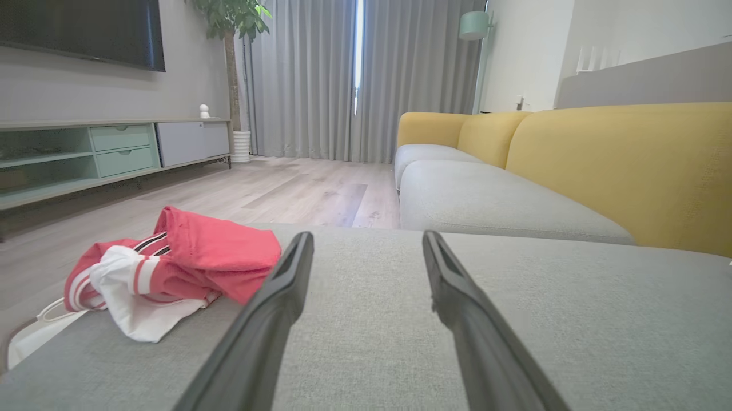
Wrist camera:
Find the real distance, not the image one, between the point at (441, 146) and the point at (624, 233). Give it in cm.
195.8
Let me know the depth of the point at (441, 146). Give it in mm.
2543
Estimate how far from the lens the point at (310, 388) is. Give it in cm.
21.4
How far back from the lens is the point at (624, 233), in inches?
28.0
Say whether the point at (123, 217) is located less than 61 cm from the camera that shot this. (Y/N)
N
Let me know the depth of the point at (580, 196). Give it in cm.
97.8
